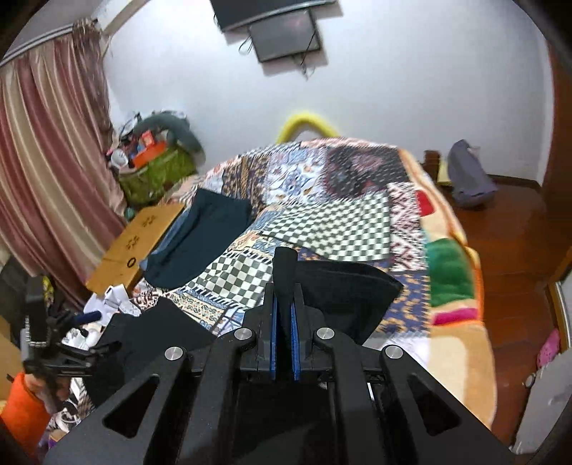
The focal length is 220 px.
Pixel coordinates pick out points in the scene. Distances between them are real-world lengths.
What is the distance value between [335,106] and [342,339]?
1469 millimetres

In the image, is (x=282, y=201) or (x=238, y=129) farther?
(x=238, y=129)

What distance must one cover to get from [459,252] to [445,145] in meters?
1.345

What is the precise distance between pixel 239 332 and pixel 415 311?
0.294 metres

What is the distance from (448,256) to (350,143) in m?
0.526

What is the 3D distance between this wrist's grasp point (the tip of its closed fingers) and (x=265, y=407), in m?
0.187

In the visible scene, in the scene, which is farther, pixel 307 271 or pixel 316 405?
pixel 316 405

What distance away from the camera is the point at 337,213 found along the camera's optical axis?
52.7 centimetres

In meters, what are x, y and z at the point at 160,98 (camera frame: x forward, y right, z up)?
(1.388, -0.999, 1.162)

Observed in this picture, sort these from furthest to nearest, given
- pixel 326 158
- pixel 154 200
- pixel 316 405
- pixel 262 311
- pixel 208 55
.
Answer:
pixel 154 200
pixel 208 55
pixel 326 158
pixel 316 405
pixel 262 311

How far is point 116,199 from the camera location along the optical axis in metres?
1.539

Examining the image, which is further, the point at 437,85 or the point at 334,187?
the point at 437,85

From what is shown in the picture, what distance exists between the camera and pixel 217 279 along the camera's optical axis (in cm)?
39.3

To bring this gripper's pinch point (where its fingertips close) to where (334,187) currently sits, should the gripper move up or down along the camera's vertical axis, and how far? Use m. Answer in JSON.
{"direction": "up", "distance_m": 0.172}

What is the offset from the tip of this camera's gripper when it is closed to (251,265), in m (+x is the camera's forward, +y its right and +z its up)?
(0.286, -0.053, -0.018)

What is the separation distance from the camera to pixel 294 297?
0.364 ft

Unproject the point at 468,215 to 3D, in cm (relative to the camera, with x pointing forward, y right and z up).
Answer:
(96.9, 114.5, 12.9)

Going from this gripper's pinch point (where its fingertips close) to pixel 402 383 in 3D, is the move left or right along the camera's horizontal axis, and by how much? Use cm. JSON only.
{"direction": "right", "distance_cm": 3.6}

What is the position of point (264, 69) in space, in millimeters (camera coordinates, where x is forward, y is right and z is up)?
(1128, -95, 1078)

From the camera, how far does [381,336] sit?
26.2cm

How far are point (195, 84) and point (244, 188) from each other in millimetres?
1221

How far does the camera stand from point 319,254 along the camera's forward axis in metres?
0.436

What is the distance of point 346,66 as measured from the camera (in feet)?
3.255

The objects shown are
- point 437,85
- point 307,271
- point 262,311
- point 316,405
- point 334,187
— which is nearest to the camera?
point 262,311

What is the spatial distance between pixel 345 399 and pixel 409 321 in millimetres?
279

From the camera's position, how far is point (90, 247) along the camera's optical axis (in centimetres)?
126.3

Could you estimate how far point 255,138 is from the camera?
152.1 centimetres
